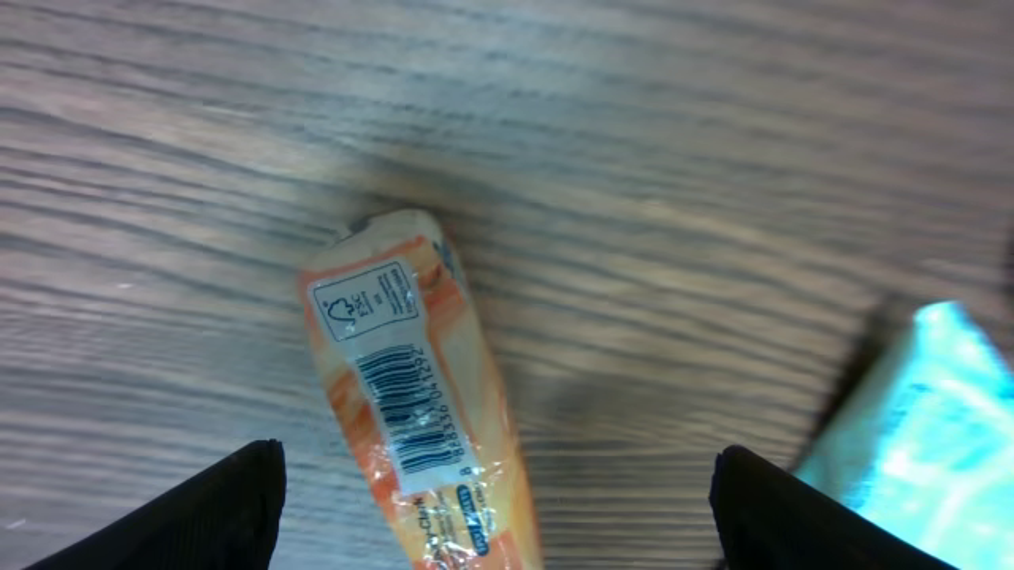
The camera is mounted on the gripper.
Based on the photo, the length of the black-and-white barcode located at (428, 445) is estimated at 0.026 m.
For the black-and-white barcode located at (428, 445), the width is 0.014 m.
